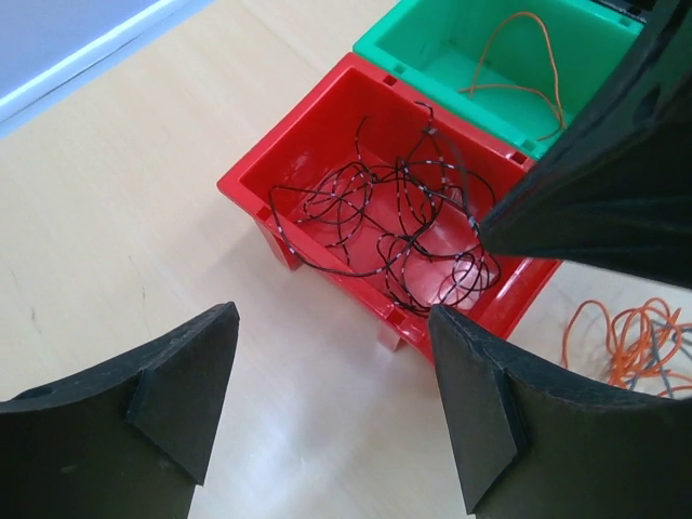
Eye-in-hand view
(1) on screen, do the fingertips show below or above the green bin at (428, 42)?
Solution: below
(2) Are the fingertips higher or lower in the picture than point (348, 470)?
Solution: higher
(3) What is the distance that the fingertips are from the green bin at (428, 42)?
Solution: about 0.259 m
